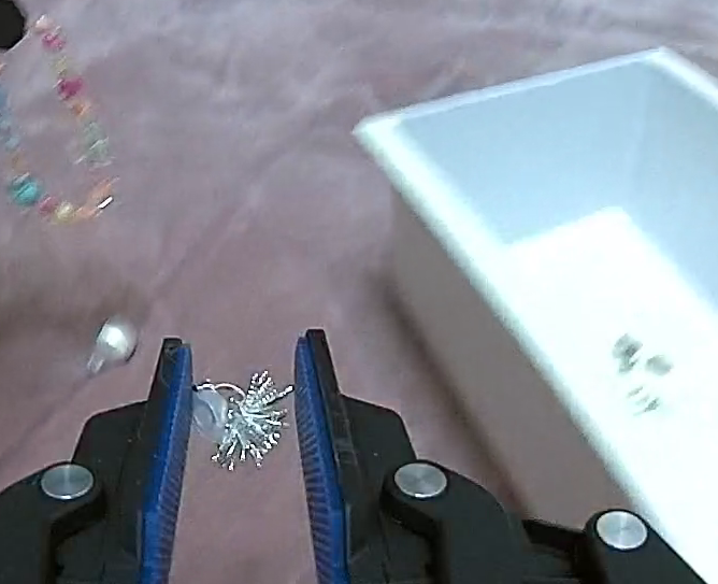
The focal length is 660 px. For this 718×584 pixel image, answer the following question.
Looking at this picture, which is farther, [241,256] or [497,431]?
[241,256]

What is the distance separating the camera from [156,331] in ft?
0.985

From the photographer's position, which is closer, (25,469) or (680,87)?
(25,469)

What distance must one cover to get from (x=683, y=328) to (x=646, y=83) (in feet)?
0.414

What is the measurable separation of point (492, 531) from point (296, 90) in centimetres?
40.3

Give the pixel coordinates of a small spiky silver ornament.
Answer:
(247, 421)

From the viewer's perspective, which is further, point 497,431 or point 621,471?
point 497,431

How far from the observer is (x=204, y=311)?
1.016 ft

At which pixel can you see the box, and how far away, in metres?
[473, 264], 0.207 metres

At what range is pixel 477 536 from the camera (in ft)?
0.234

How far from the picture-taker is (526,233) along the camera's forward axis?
0.352m

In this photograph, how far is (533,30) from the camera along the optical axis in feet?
1.656

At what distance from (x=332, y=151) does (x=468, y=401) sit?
0.187 metres

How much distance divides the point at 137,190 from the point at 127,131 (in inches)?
2.05

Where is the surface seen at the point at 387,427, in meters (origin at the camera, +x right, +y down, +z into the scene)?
(0.005, 0.020, 0.098)

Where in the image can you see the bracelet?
(55, 144)

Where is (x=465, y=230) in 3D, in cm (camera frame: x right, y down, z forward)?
(3.6, -2.0, 21.8)

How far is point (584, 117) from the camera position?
31.2cm

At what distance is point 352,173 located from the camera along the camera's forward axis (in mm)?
380

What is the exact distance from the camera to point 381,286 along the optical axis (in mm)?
327
